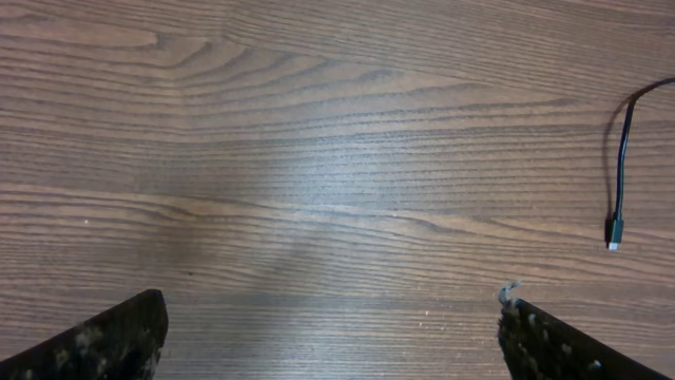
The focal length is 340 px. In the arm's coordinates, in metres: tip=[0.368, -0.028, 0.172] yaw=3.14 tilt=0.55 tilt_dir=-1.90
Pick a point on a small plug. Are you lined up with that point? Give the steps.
Small plug: at (615, 225)
Going straight down, the gripper lands at: (294, 246)
Gap right in the picture ≈ 0.304 m
Gap up in the picture ≈ 0.017 m
Picture right, in the arm's axes = (cos(yaw), sin(yaw)) = (cos(3.14), sin(3.14)) = (-1.000, 0.002)
Picture up, in the arm's axes = (-sin(yaw), cos(yaw)) = (-0.002, -1.000)
Move = gap right * picture right + gap up * picture up = 0.304 * (-1.000, 0.002) + 0.017 * (-0.002, -1.000) = (-0.304, -0.016) m
New position = tip + move = (0.368, -0.028) + (-0.304, -0.016) = (0.064, -0.044) m
Distance to move = sqrt((-0.304)^2 + (-0.016)^2) = 0.304 m
Lined up (within 0.02 m)? 0.304 >= 0.02, so no
